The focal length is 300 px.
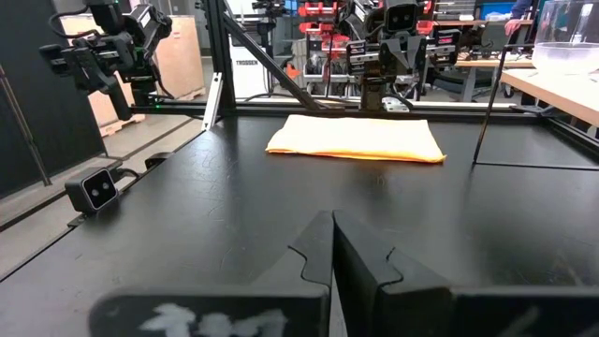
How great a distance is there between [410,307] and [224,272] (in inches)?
10.70

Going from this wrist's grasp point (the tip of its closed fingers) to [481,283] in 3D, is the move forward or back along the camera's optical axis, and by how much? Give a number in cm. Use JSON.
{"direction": "forward", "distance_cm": 16.4}

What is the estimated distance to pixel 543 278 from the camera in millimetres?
276

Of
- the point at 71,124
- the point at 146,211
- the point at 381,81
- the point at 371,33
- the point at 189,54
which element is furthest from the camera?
the point at 189,54

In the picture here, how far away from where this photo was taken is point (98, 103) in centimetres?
273.1

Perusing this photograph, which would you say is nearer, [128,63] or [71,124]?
[128,63]

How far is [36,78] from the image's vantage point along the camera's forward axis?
1.998 meters

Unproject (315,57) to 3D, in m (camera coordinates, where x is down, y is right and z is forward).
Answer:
(-0.838, 0.105, 2.255)

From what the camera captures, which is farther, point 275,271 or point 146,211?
point 146,211

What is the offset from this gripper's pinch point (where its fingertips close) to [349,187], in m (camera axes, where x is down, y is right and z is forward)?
(0.007, 0.057, 0.320)

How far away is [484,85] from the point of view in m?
2.379

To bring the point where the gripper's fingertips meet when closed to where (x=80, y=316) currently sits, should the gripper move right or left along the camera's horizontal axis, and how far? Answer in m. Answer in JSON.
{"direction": "left", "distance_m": 0.194}

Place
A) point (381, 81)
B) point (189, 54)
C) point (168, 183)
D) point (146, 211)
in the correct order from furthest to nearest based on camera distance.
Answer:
point (189, 54)
point (381, 81)
point (168, 183)
point (146, 211)

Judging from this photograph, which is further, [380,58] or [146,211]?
[380,58]

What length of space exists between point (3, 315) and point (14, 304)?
0.010m

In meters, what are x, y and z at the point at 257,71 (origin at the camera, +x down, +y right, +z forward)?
(-1.101, -0.494, 3.388)

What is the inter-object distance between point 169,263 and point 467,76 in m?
2.513

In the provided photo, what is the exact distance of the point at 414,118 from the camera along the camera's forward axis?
67.7cm

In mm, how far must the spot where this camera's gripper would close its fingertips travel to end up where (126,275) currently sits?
265

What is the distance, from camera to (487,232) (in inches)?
13.25

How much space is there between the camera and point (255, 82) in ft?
11.276

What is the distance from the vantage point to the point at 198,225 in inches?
14.05

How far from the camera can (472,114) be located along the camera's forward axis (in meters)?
0.672

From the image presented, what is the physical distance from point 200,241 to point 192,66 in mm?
3928

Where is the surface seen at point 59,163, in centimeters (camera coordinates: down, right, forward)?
(-4.6, -174.0, 214.6)

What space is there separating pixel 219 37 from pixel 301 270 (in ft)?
2.362

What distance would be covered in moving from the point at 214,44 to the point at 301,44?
1.929 m
